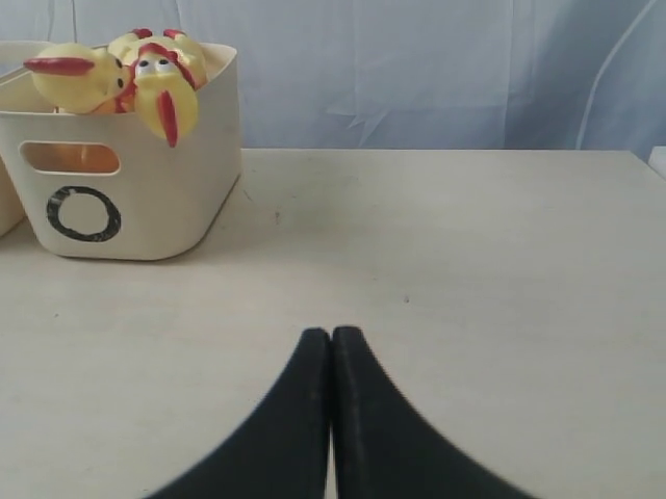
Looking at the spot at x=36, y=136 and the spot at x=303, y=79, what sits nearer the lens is the spot at x=36, y=136.
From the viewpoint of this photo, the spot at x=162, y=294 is 44 centimetres away.
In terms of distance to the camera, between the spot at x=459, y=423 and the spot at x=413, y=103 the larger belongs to the spot at x=413, y=103.
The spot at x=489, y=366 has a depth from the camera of 37 centimetres.
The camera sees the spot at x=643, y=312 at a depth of 41 centimetres.
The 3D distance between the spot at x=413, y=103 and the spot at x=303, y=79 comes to 17 centimetres.
